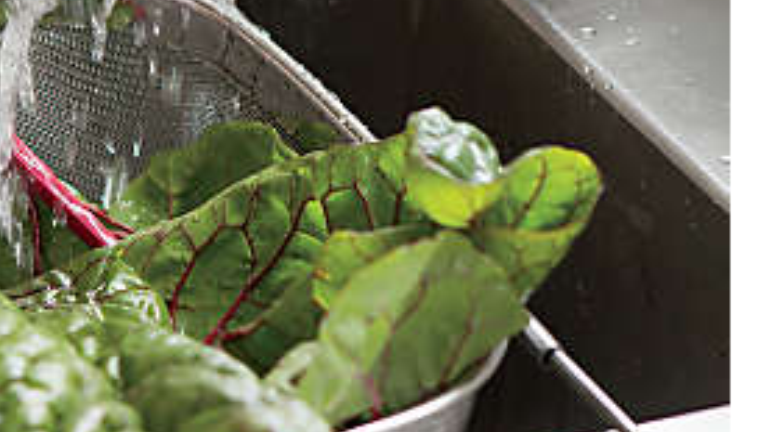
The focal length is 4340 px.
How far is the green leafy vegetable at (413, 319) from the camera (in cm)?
97.7
